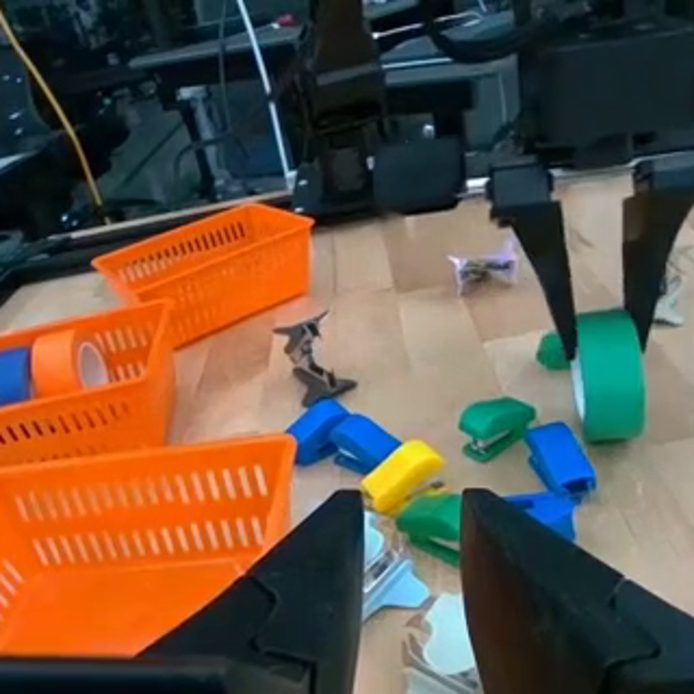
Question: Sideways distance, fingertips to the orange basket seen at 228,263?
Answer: 0.097 meters left

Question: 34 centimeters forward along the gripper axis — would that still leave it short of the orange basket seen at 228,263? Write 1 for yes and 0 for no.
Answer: 1

